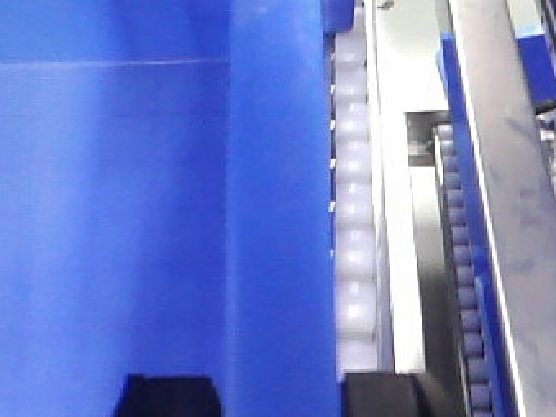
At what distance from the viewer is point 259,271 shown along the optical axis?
117 millimetres

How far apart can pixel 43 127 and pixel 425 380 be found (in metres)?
0.244

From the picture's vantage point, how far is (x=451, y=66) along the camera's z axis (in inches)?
21.34

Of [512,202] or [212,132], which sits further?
[512,202]

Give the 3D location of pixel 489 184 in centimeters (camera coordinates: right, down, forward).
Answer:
(11.5, -1.3, 44.7)

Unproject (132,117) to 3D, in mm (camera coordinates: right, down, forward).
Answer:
(-58, -36, 319)

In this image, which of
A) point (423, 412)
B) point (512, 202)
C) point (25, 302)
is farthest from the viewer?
point (512, 202)

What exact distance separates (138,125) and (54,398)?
0.355ft

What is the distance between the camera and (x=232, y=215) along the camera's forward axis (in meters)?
0.124

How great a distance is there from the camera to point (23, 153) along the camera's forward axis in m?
0.312

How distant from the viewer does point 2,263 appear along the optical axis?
293mm

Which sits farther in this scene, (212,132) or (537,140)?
(537,140)

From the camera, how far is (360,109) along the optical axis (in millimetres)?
442

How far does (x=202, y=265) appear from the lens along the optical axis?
30.0 centimetres

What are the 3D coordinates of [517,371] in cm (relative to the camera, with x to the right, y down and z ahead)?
(10.6, 7.3, 36.5)

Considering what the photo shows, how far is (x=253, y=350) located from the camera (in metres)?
0.108

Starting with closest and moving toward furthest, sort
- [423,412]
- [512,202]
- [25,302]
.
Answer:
[423,412], [25,302], [512,202]

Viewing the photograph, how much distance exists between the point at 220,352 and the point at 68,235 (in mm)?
71

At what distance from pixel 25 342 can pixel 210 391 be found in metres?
0.193

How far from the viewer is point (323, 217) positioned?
0.406 ft

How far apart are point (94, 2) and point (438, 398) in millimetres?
236

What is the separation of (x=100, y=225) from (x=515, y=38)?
36.0 cm

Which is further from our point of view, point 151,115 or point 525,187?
point 525,187
